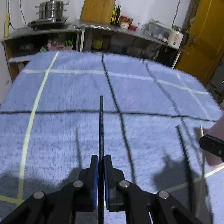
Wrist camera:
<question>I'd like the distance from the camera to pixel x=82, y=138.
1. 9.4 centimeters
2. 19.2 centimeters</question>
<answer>2</answer>
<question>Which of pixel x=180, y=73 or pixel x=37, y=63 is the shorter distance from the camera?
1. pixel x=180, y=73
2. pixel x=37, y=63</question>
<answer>2</answer>
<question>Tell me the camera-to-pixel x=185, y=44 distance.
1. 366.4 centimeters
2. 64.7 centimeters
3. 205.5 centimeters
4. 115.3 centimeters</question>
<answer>4</answer>
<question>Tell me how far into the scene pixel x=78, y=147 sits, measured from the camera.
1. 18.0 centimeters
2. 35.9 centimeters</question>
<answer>1</answer>
